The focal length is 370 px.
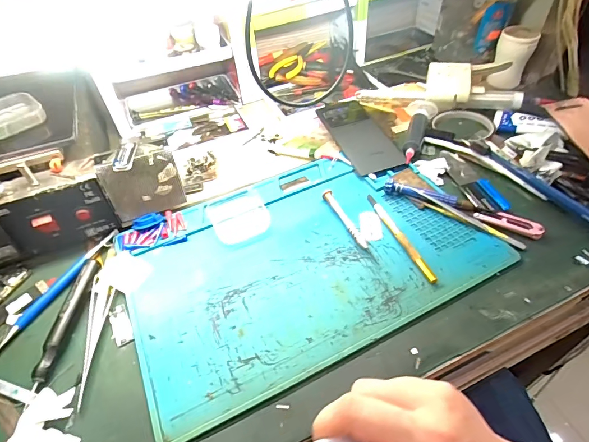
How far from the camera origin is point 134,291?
1.247 ft

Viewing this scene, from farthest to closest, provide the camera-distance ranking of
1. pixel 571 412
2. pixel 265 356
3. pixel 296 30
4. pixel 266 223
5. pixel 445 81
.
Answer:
pixel 571 412 → pixel 296 30 → pixel 445 81 → pixel 266 223 → pixel 265 356

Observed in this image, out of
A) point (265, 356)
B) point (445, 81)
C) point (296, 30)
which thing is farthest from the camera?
point (296, 30)

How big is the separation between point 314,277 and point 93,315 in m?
0.221

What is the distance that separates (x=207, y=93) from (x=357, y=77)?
0.259 meters

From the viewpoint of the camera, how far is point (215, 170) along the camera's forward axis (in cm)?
51.1

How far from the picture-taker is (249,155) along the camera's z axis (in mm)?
535

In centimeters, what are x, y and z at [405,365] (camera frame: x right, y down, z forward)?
(9.6, 12.5, 31.9)

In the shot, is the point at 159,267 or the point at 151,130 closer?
the point at 159,267

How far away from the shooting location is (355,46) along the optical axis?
0.646 m

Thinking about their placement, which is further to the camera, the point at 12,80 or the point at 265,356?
the point at 12,80

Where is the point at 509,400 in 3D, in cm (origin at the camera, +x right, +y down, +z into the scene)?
(31.9, 26.5, 54.8)

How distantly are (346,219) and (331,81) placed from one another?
0.311 meters

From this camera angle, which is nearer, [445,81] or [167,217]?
[167,217]

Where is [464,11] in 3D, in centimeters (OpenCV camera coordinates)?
(26.7, -32.9, 58.2)

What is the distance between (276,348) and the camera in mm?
333

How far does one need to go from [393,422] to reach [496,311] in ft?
0.665

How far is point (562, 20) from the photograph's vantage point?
504 millimetres

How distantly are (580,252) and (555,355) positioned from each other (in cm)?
35.7

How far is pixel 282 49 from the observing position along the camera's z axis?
2.253ft

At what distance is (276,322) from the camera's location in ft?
1.147

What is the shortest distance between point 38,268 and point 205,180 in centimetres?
21.4

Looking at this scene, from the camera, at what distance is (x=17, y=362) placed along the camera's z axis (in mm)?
335
